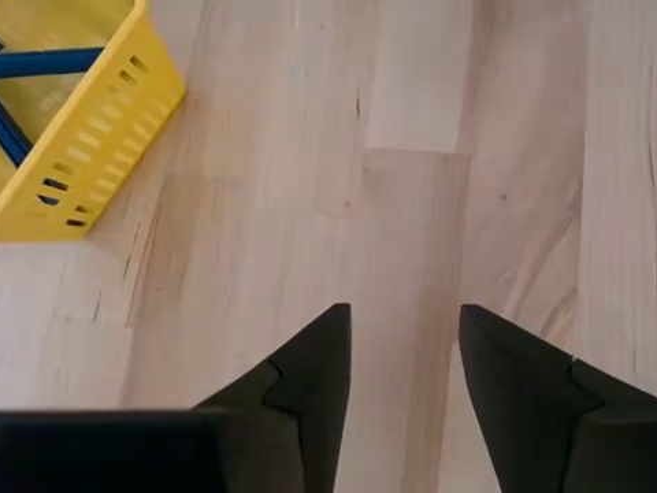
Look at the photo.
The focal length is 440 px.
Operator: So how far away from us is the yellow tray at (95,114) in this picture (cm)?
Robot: Roughly 16.4 cm
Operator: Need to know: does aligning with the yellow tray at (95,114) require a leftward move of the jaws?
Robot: Yes
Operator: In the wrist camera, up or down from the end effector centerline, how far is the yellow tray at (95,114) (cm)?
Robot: Up 4.7 cm
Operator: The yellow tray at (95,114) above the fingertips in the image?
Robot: Yes
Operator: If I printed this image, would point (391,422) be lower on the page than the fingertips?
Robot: Yes
